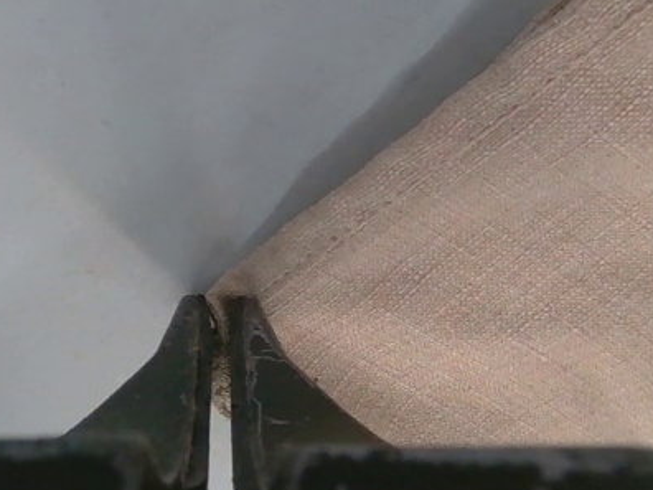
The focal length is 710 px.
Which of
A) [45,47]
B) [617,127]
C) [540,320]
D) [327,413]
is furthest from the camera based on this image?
[540,320]

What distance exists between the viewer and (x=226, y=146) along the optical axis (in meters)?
0.13

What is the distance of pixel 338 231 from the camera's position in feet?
0.47

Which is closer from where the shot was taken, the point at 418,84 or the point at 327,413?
the point at 327,413

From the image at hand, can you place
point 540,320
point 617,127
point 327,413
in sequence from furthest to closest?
point 540,320
point 617,127
point 327,413

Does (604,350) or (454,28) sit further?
(604,350)

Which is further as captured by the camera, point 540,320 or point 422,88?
point 540,320

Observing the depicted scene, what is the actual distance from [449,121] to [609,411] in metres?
0.09

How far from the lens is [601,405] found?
0.589ft

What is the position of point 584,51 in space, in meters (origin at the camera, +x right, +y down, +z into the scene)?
(0.044, -0.034, 0.129)

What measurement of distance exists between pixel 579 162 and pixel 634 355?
0.06 metres

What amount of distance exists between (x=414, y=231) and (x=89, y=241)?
66mm

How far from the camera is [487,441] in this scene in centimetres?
18.3

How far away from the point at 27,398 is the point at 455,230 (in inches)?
4.15

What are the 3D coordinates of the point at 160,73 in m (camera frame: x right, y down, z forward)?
(-0.030, -0.031, 0.123)

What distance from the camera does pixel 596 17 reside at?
126mm

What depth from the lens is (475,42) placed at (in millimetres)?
128

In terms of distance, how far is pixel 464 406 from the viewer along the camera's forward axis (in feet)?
0.57

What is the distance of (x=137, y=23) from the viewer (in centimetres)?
11.7

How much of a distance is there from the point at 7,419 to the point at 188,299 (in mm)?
67

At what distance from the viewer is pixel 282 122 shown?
0.13 meters

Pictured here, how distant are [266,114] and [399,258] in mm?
42

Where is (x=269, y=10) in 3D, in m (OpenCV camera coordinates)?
(-0.010, -0.040, 0.119)
